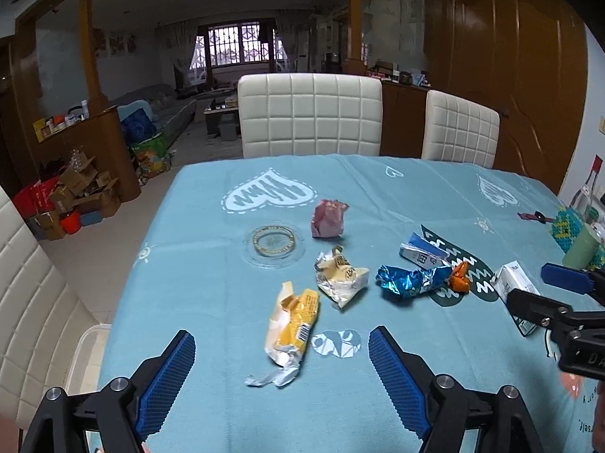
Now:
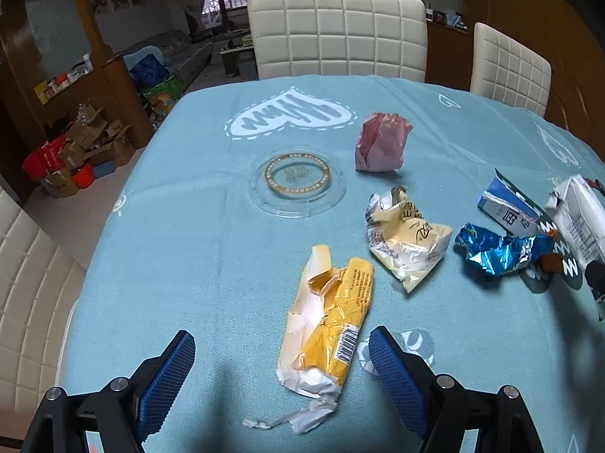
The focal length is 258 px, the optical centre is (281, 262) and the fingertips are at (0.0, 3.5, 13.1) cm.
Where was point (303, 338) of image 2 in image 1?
[278, 332]
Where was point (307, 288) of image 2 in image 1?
[280, 306]
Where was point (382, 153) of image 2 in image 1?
[328, 225]
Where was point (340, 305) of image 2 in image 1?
[299, 313]
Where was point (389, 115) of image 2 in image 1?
[331, 202]
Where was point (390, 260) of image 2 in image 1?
[330, 291]
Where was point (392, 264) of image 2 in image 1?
[331, 293]
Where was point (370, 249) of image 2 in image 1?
[318, 285]
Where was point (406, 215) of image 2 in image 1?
[339, 264]
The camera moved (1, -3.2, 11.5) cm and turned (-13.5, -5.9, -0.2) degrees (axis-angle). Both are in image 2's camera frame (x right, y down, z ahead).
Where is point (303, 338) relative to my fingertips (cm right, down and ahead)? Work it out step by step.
Match in image 1: (278, 332)
Lens distortion: small
Corrected for the turn = (278, 332) rotated by (13.5, 5.9, 0.2) degrees = (304, 270)
Parallax in y = 270 - 338 = -68 px
Pixels from centre = 270 - 262 = 8 px
Depth = (focal length · move down - pixels from centre · move ahead) / parallax = (258 · (-3.2) - 8 · 11.5) / (-68) = (-825.6 - 92) / (-68) = -917.6 / (-68) = 13.5 cm
Right of the camera = (x - centre x) · depth / focal length = (303 - 281) · 13.5 / 258 = 1.2 cm
Down from the camera = (y - centre y) · depth / focal length = (338 - 262) · 13.5 / 258 = 4.0 cm
Offset = (right, down, depth) - fingertips = (1.2, 4.0, 13.5) - (0.0, 3.5, 13.1) = (1.2, 0.5, 0.4) cm
Would closing now pinch that exact spot? yes
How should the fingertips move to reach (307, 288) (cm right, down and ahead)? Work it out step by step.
Match in image 1: (280, 306)
Lens distortion: small
Corrected for the turn = (280, 306) rotated by (13.5, 5.9, 0.2) degrees = (307, 245)
Parallax in y = 245 - 288 = -43 px
Pixels from centre = 245 - 262 = -17 px
Depth = (focal length · move down - pixels from centre · move ahead) / parallax = (258 · (-3.2) - (-17) · 11.5) / (-43) = (-825.6 - (-195.5)) / (-43) = -630.1 / (-43) = 14.7 cm
Right of the camera = (x - centre x) · depth / focal length = (307 - 281) · 14.7 / 258 = 1.5 cm
Down from the camera = (y - centre y) · depth / focal length = (288 - 262) · 14.7 / 258 = 1.5 cm
Offset = (right, down, depth) - fingertips = (1.5, 1.5, 14.7) - (0.0, 3.5, 13.1) = (1.5, -2.0, 1.6) cm
Would closing now pinch that exact spot? no
